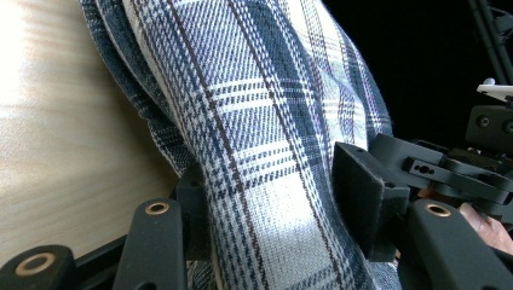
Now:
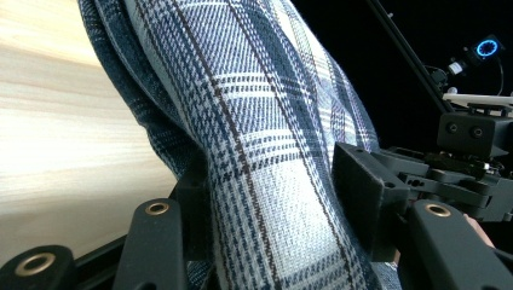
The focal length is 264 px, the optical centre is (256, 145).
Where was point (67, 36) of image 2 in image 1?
out of view
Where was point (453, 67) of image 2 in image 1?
out of view
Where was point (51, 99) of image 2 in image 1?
out of view
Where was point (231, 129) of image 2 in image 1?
moved
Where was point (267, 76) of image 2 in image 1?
moved
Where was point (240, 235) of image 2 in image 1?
moved
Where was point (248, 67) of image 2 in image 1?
moved
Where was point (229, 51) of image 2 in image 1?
moved
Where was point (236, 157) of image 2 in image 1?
moved
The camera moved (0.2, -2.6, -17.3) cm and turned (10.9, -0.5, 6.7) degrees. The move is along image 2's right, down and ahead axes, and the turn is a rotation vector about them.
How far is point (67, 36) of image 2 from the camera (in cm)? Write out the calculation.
Same point in image 1: out of view, so can't triangulate
Estimated depth ≈ 27.3 cm
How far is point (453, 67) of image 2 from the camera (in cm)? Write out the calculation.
Same point in image 1: out of view, so can't triangulate
Estimated depth ≈ 99.7 cm
